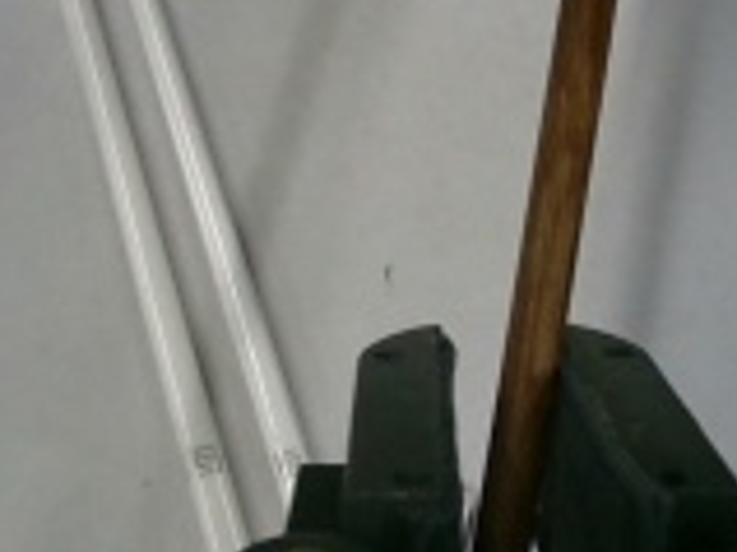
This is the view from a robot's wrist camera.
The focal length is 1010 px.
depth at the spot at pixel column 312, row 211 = 19 cm
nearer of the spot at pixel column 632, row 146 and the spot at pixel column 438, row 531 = The spot at pixel column 438, row 531
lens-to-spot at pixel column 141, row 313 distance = 19 cm
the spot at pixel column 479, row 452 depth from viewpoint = 18 cm
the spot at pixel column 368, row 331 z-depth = 19 cm
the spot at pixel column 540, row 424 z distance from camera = 9 cm
